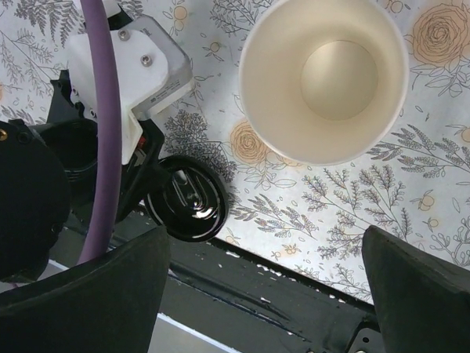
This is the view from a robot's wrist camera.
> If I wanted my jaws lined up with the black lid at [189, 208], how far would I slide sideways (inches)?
For the black lid at [189, 208]: 3.1 inches left.
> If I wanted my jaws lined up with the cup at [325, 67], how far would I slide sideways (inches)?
For the cup at [325, 67]: 1.8 inches right.
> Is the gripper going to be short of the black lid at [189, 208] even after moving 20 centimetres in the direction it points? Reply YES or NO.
NO.
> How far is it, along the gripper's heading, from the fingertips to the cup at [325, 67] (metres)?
About 0.161 metres along the axis.
